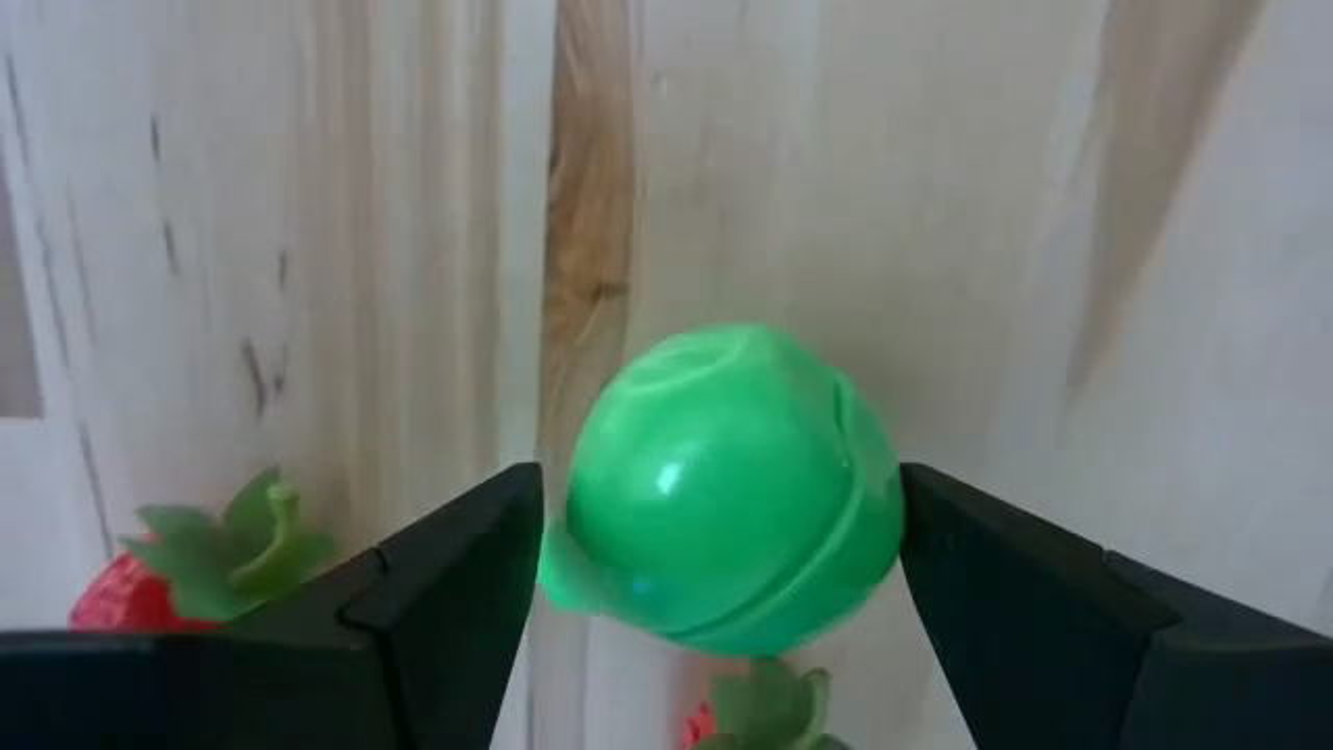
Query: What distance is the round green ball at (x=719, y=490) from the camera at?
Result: 8.8 cm
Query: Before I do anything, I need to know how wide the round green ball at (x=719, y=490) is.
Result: 4.9 cm
